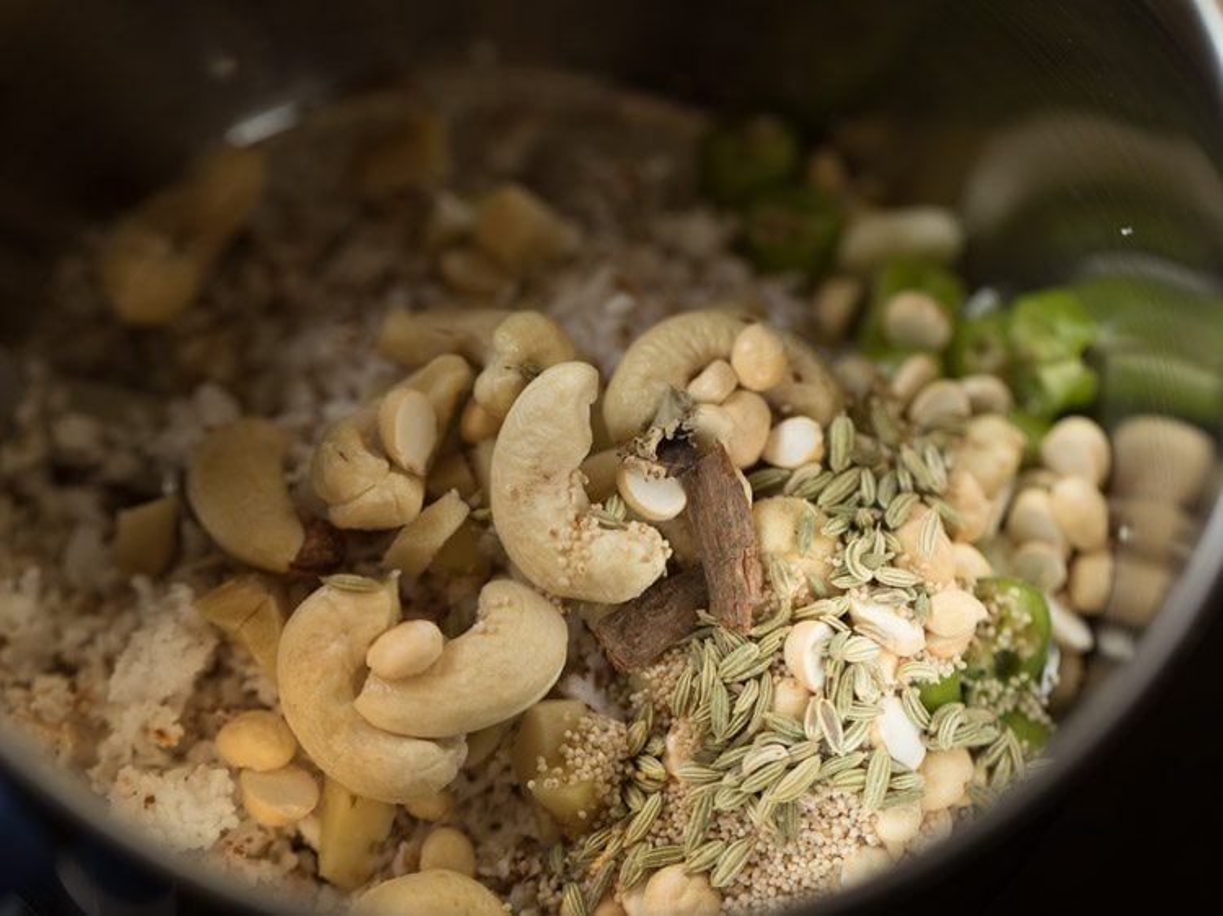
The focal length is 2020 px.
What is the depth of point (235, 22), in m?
0.271
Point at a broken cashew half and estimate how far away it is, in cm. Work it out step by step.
Position in the image: (561, 497)
Endpoints: (527, 387), (600, 602)
Size in the image = √((600 − 527)² + (602 − 387)²) = 227 px
Actual size ≈ 2.3 cm
Depth = focal length × actual size / size in the image = 2020 × 2.3 / 227 = 20.5 cm
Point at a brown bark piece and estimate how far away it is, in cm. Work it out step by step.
Position in the image: (724, 538)
Endpoints: (708, 453), (744, 631)
Size in the image = √((744 − 708)² + (631 − 453)²) = 182 px
Actual size ≈ 1.8 cm
Depth = focal length × actual size / size in the image = 2020 × 1.8 / 182 = 20.0 cm
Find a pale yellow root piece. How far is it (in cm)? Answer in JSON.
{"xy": [351, 835], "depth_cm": 20.3}
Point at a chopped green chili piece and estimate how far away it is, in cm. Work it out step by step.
Position in the image: (747, 158)
Endpoints: (702, 183), (794, 132)
Size in the image = √((794 − 702)² + (183 − 132)²) = 105 px
Actual size ≈ 1.4 cm
Depth = focal length × actual size / size in the image = 2020 × 1.4 / 105 = 26.9 cm
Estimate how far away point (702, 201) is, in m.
0.279
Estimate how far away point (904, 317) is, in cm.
25.2
